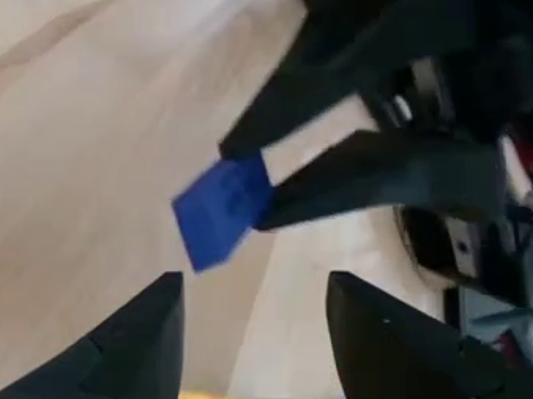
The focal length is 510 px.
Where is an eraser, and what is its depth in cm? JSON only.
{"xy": [223, 212], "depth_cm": 13.4}
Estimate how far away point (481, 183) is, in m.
0.160
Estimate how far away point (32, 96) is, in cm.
23.4
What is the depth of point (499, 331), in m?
3.244
